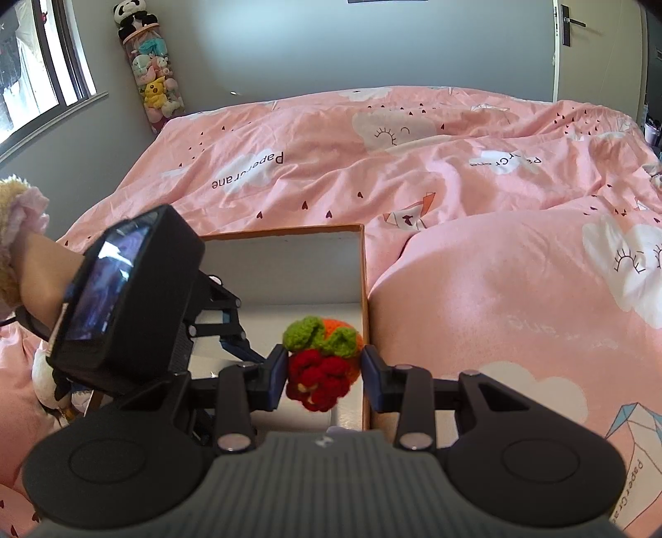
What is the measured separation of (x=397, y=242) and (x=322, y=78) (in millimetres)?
1626

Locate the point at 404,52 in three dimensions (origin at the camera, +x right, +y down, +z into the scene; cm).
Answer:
(44.2, -125.9, 135.3)

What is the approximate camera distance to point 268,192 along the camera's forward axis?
545 mm

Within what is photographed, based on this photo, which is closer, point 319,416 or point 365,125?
point 319,416

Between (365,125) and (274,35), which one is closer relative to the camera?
(365,125)

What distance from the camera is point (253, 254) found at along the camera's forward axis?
317mm

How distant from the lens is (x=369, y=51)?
139.4 cm

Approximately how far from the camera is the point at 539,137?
60.3 cm

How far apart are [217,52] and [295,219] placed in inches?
69.29

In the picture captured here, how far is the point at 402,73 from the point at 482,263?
5.520 ft

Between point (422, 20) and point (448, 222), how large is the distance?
64.00 inches

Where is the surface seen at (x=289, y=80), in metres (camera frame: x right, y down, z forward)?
(-0.213, -1.196, 1.593)

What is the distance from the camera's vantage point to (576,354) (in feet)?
0.51

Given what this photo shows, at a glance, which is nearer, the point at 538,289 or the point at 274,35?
the point at 538,289

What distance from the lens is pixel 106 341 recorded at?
0.08 meters

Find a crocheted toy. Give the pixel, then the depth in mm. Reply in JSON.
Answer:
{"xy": [323, 364], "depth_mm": 130}

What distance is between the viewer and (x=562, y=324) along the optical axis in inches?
7.67

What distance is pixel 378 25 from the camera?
1266 millimetres
